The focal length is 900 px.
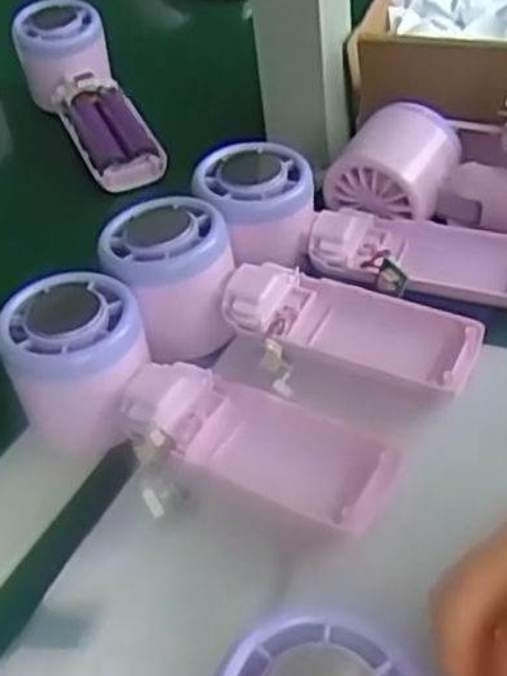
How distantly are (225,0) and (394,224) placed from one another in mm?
372

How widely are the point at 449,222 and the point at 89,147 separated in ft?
0.73

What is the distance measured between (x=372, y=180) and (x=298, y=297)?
7.8cm

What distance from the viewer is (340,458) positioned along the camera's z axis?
326 mm

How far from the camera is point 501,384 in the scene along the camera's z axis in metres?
0.36

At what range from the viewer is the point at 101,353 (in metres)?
0.35

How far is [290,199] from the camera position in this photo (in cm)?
41.2

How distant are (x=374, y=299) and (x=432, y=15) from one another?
242mm

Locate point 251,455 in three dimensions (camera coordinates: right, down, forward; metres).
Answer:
(-0.001, 0.044, 0.337)

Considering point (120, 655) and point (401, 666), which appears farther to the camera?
point (120, 655)

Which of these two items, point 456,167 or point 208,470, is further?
point 456,167

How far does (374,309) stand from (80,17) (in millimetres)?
324

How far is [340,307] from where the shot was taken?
15.33 inches

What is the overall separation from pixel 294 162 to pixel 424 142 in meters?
0.07

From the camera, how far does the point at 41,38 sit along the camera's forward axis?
0.58 meters

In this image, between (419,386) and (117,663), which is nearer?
(117,663)

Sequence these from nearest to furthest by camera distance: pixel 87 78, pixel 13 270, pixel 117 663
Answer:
pixel 117 663
pixel 87 78
pixel 13 270

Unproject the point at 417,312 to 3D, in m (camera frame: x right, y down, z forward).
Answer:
(0.069, -0.011, 0.380)

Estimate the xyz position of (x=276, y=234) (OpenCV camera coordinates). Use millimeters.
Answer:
(11, -47, 418)

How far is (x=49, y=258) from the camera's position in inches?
33.20

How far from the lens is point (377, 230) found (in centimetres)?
43.3

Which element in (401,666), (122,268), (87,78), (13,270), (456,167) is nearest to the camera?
(401,666)

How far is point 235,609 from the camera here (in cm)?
30.7
